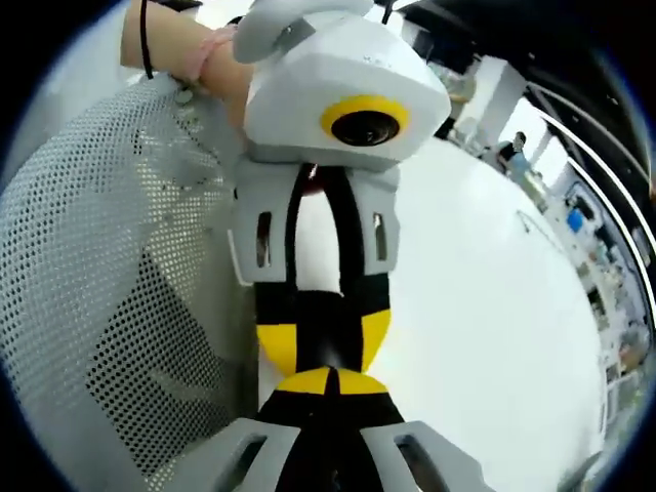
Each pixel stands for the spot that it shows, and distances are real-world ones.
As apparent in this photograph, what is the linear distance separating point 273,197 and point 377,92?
0.215ft

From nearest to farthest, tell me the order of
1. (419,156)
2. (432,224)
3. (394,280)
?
(394,280)
(432,224)
(419,156)

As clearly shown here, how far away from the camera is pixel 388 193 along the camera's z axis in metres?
0.113

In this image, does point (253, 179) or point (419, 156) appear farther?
point (419, 156)

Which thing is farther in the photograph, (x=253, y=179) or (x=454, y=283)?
(x=454, y=283)

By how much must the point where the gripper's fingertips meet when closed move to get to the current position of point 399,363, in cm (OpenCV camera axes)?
(4.3, 2.3, 2.2)

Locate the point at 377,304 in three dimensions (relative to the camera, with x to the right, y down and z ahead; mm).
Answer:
(27, 23, 117)

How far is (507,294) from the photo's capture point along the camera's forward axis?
22.8cm

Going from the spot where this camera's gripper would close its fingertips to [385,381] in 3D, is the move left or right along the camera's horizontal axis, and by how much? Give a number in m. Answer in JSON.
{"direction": "right", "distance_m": 0.031}

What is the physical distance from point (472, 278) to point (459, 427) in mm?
176

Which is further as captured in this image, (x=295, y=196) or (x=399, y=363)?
(x=399, y=363)

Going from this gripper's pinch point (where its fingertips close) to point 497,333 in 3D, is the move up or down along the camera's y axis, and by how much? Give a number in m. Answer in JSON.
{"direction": "down", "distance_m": 0.026}

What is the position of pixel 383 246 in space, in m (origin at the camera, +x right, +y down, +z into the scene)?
(0.030, -0.009, 0.116)

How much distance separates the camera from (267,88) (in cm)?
4.5

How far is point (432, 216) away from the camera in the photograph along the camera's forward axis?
11.13 inches

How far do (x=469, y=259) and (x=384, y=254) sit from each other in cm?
20.6

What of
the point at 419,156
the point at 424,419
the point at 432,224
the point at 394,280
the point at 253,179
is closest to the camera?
the point at 253,179

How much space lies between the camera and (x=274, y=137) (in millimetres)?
70

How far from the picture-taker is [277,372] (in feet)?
0.412

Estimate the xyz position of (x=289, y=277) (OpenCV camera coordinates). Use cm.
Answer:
(-1.9, 0.7, 10.4)

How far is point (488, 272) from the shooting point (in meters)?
0.244

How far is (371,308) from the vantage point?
11.5cm

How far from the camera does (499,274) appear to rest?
249 mm

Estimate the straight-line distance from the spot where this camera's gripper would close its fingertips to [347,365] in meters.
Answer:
0.009

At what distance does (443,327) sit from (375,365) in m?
0.080

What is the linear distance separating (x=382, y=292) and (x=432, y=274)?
4.95 inches

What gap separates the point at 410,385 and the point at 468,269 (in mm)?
174
